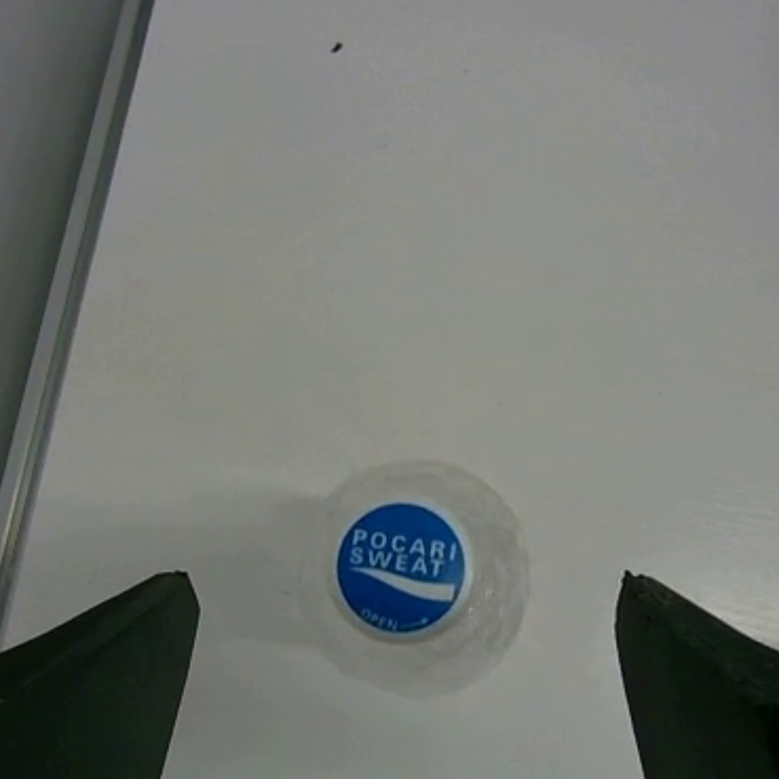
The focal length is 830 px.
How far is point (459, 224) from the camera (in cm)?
39.3
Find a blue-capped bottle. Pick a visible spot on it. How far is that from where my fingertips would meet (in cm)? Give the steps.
Where the fingertips would meet: pixel (396, 593), depth ≈ 14.9 cm
Blue-capped bottle: pixel (419, 579), depth ≈ 15.0 cm
Forward = object depth - fingertip depth = 15.0 - 14.9 = 0.1 cm
Right of the fingertips ≈ 0.4 cm
Down from the fingertips ≈ -0.2 cm
Straight-line distance = sqrt(forward^2 + right^2 + down^2) = sqrt(0.1^2 + 0.4^2 + (-0.2)^2) = 0.5 cm
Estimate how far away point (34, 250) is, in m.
0.477
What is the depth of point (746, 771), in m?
0.087
